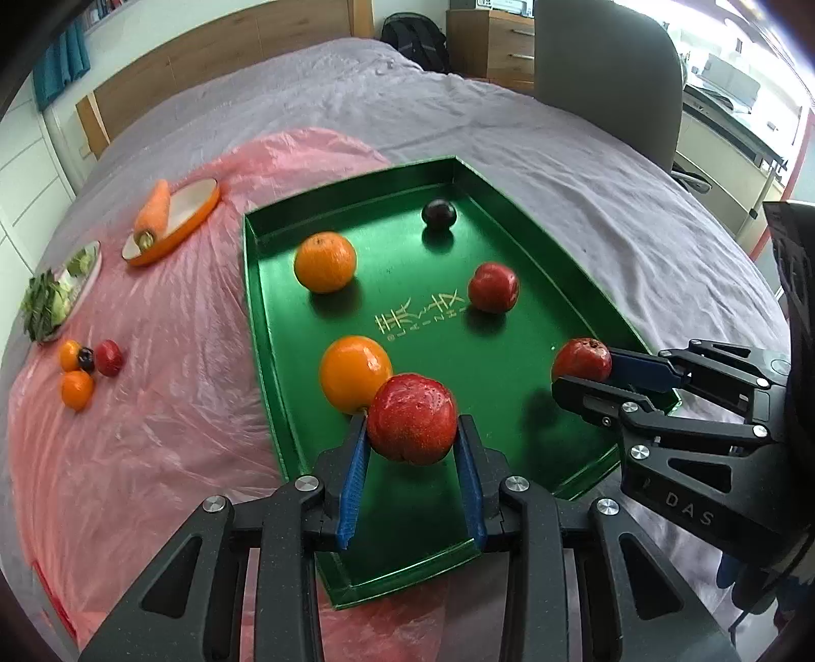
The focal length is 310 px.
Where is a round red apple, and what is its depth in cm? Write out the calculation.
Position in the image: (411, 414)
Endpoints: (369, 410), (456, 426)
Span in the image = √((456 − 369)² + (426 − 410)²) = 88 px
Actual span ≈ 3.1 cm
Depth = focal length × actual span ÷ span in the image = 310 × 3.1 ÷ 88 = 10.9 cm
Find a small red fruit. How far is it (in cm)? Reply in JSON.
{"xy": [584, 357], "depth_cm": 14.0}
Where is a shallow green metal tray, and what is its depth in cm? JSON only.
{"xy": [406, 300], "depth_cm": 21.7}
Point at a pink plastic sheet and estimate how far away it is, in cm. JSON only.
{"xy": [202, 408], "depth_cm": 17.2}
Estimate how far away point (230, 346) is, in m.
0.20
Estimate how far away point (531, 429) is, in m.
0.17
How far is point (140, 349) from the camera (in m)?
0.20
